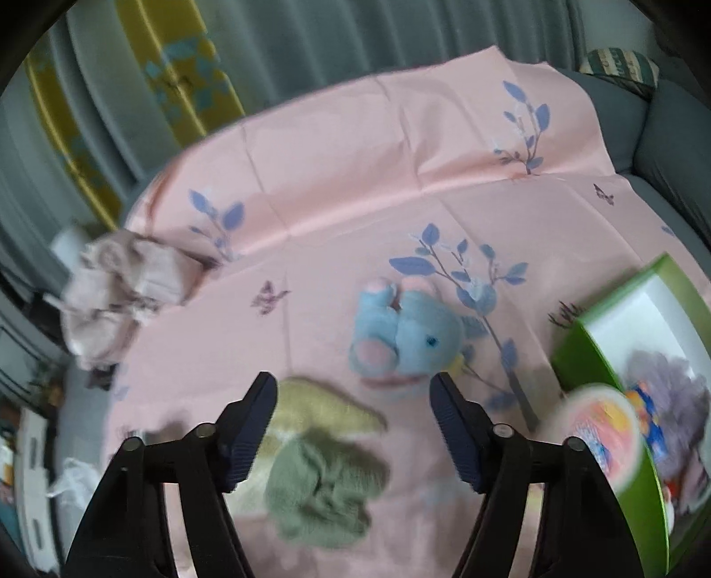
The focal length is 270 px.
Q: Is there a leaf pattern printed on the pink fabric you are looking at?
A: Yes, the pink fabric has blue leafy branches printed on it.
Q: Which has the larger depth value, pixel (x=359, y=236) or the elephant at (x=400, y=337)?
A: pixel (x=359, y=236)
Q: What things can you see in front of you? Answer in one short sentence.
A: I can see a blue plush toy, green and yellowish cloths, a green box with items in it, a round container, a pink patterned sheet, cushions and curtains.
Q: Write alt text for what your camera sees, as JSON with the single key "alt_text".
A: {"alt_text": "A black two-fingered gripper above a pink leaf-patterned sheet with a blue plush toy, crumpled cloths and a green box."}
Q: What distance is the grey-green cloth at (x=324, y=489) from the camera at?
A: 16.8 cm
